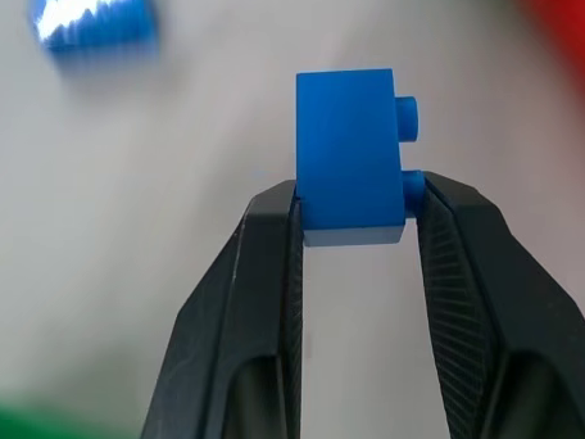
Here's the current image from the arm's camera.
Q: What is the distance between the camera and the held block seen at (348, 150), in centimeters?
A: I'd say 9.3 centimeters.
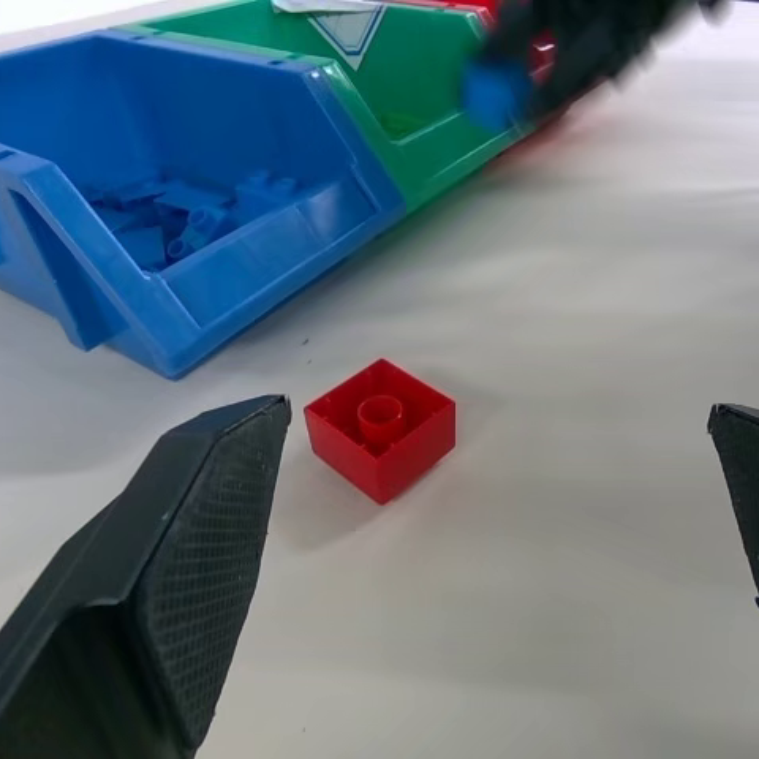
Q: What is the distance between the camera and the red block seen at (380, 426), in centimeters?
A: I'd say 17.4 centimeters.
